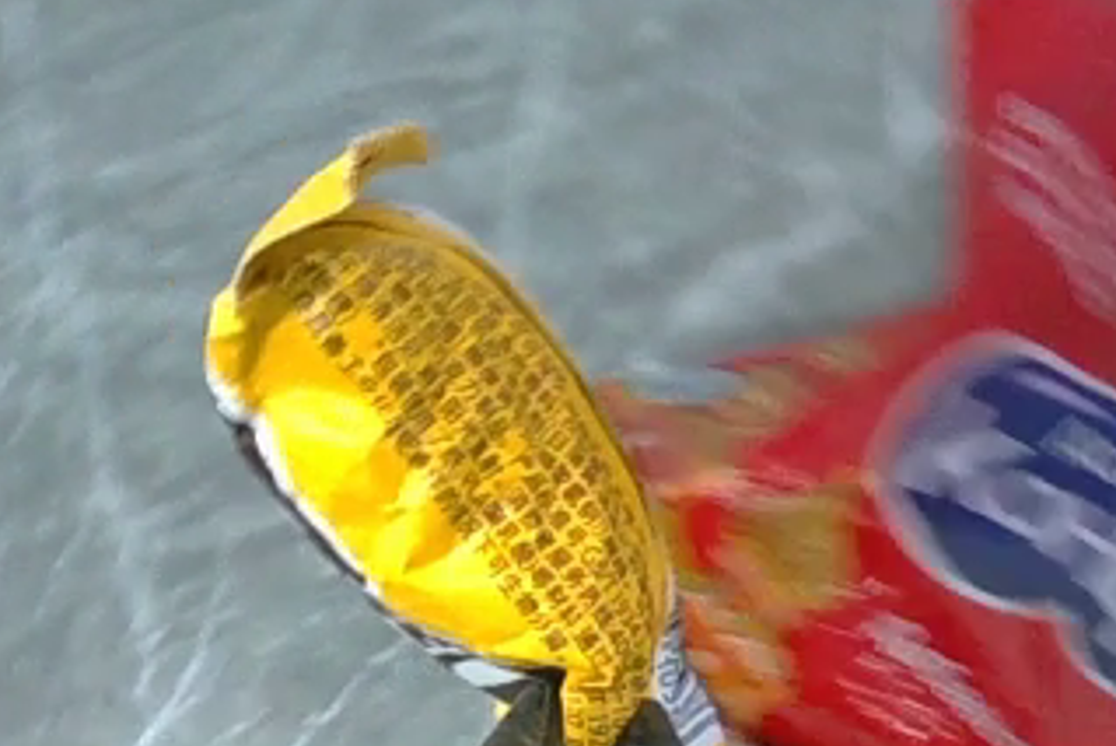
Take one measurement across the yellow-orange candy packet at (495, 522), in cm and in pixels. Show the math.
Real span: about 2.7 cm
Edges: (374, 602), (617, 443)
Span in pixels = sqrt((617 - 374)^2 + (602 - 443)^2) = 290 px
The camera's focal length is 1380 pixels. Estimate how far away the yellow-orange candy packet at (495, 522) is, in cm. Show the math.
Depth = focal length * real span / span in pixels = 1380 * 2.7 / 290 = 12.8 cm
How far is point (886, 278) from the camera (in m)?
0.388
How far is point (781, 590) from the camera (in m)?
0.265
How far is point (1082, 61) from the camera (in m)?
0.296
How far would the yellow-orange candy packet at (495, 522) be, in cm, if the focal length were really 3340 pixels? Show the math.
Depth = focal length * real span / span in pixels = 3340 * 2.7 / 290 = 31.1 cm
